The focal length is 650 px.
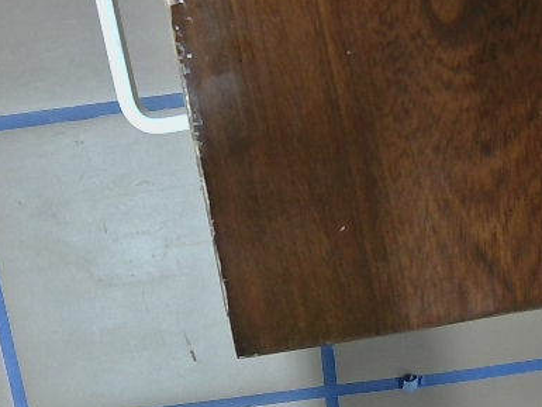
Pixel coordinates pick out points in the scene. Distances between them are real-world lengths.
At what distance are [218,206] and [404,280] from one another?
82 millimetres

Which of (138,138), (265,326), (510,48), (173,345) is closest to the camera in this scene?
(510,48)

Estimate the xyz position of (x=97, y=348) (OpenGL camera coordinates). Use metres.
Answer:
(-0.133, -0.111, -0.497)

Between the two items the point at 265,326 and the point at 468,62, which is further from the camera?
the point at 265,326

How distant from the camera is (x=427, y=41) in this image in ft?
0.796

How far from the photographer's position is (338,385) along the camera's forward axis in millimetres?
516

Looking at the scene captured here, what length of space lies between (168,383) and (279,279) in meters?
0.280

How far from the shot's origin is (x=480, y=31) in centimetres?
24.3

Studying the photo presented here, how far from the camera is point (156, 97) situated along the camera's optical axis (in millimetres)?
452

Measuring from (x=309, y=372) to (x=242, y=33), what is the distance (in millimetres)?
339

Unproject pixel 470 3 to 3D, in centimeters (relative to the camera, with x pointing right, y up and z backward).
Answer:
(7.2, 7.3, -24.0)

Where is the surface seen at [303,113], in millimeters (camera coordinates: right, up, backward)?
(12, 34, -246)

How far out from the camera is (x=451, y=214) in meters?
0.264

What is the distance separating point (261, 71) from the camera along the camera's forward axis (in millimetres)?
241

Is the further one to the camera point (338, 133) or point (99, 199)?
point (99, 199)

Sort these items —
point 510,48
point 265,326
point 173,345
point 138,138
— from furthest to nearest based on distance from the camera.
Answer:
point 173,345 > point 138,138 > point 265,326 > point 510,48

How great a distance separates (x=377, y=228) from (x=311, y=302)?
0.132 ft

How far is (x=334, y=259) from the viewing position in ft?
0.864

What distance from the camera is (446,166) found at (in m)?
0.258

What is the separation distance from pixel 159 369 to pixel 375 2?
357 millimetres

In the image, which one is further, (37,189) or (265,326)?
(37,189)

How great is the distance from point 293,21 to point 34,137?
279 millimetres

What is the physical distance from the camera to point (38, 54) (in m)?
0.441
